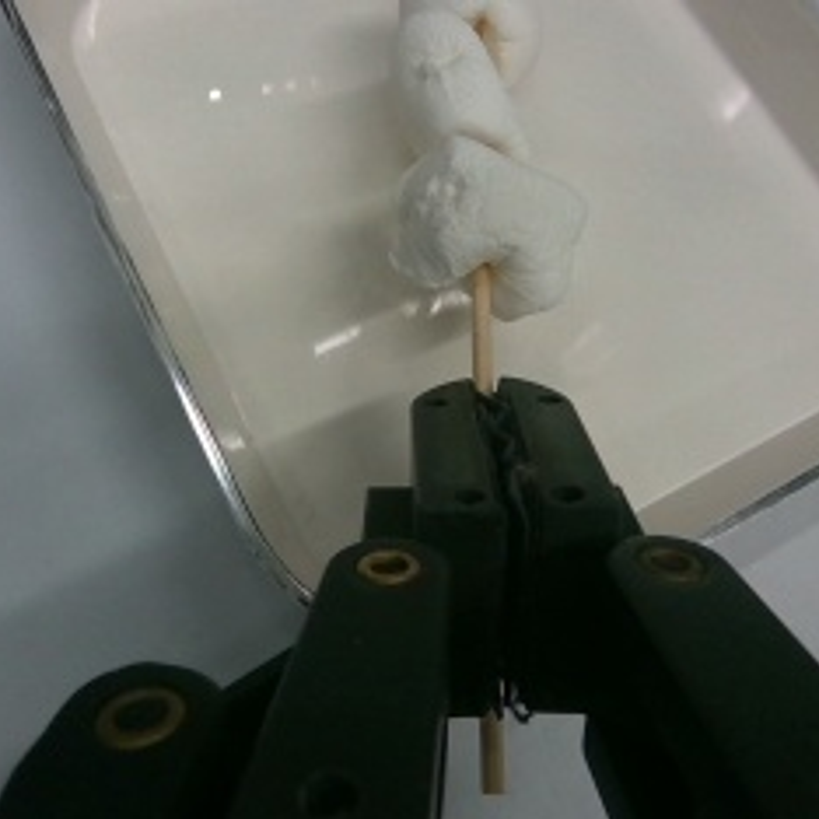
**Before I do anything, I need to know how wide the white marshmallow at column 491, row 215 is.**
1.5 cm

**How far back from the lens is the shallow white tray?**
15.0 cm

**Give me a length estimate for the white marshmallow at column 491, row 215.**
2.4 cm

